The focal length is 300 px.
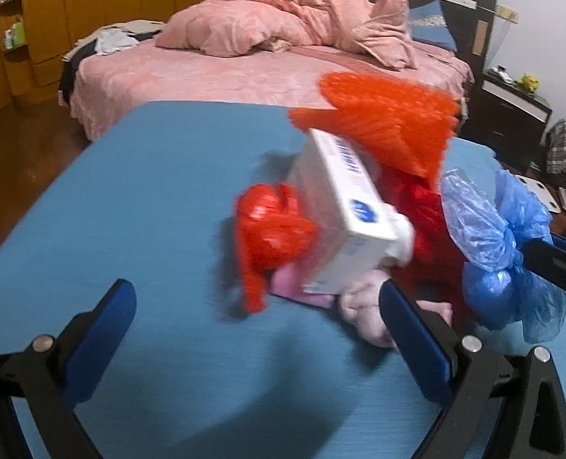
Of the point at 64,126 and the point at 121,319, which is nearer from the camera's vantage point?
the point at 121,319

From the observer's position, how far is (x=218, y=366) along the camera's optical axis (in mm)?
161

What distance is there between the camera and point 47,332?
151 mm

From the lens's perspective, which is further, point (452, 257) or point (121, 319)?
point (452, 257)

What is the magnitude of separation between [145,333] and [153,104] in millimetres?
407

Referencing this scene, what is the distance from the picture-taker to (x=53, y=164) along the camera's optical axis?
1.259 metres

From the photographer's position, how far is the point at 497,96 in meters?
1.302

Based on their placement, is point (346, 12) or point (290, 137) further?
point (346, 12)

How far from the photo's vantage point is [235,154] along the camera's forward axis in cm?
32.5

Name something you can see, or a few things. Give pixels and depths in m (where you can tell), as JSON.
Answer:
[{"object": "white box", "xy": [348, 217], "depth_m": 0.151}, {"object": "orange foam net", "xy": [391, 121]}, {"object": "knotted red bag", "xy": [271, 231], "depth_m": 0.169}, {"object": "blue tablecloth", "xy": [141, 193], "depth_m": 0.266}]

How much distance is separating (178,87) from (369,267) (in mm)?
618

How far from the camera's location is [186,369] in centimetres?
15.6

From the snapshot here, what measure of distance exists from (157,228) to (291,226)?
128mm

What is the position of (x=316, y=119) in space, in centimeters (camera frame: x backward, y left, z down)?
(-23.3, -2.9, -9.1)

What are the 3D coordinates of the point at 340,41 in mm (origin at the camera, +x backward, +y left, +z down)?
(-1007, -250, -755)

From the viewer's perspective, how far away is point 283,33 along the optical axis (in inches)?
36.13

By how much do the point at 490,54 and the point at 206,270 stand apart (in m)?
2.275

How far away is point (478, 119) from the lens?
1.469 metres
